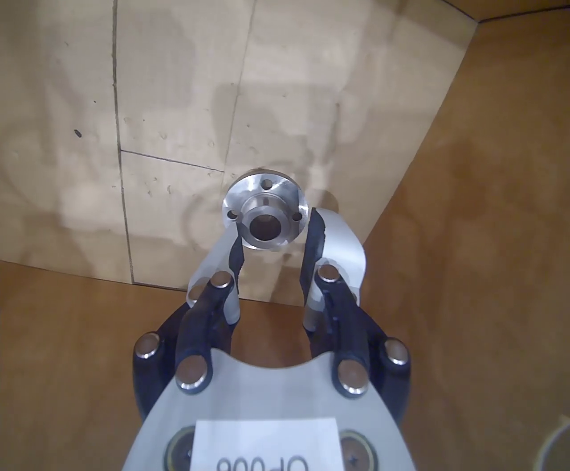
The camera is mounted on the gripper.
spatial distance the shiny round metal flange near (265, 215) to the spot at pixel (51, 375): 15.8 cm
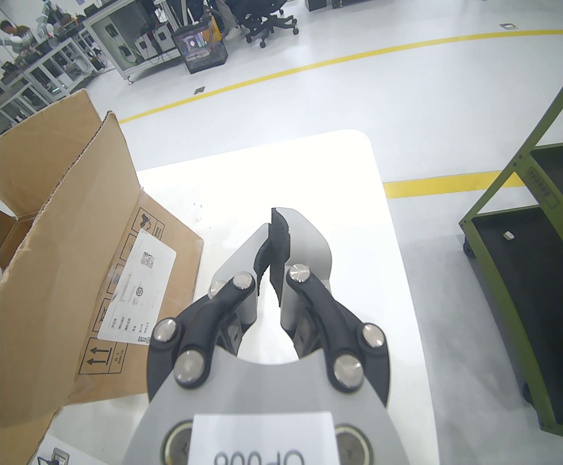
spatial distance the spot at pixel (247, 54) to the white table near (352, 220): 278.0 cm
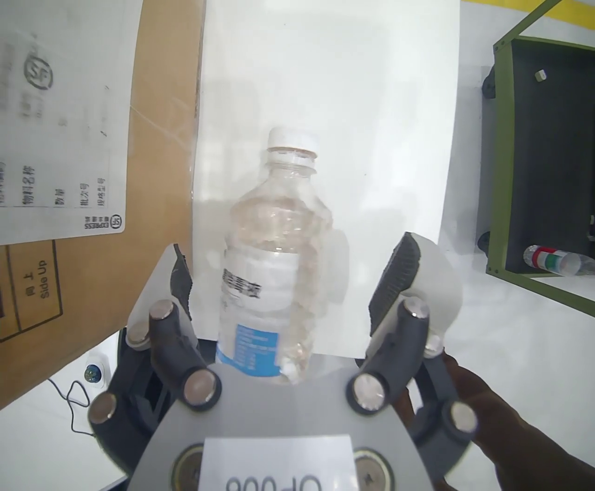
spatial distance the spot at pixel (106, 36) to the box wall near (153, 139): 5.0 cm
